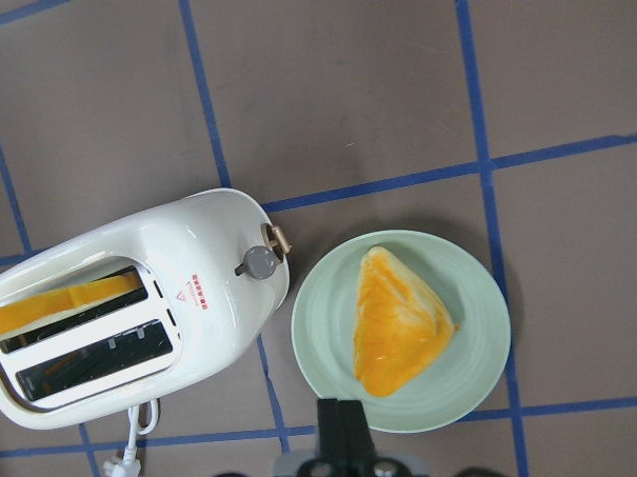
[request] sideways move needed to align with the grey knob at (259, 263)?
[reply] That's 4.3 cm to the left.
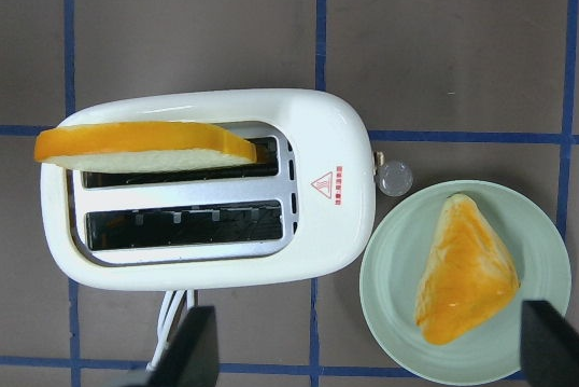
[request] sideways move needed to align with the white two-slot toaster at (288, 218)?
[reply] That's 3.9 cm to the left.
